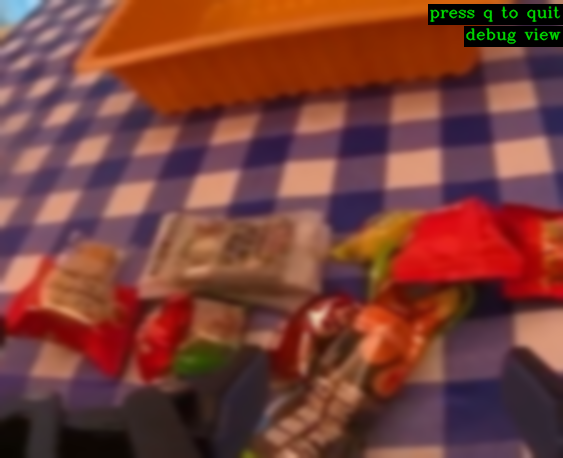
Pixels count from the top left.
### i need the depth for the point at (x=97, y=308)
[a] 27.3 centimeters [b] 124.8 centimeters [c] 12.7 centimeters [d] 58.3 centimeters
a

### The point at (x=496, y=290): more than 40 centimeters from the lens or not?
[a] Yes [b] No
b

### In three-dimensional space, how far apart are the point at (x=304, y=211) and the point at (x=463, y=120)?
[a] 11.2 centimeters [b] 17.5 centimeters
a

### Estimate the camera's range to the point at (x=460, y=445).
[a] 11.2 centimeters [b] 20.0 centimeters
b

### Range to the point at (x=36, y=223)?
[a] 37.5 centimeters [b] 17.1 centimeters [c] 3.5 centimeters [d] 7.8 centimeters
a

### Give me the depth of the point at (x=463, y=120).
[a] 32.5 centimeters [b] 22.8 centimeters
a

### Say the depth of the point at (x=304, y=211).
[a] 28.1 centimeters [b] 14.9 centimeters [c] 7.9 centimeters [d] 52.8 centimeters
a

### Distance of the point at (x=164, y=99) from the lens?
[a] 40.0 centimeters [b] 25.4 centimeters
a

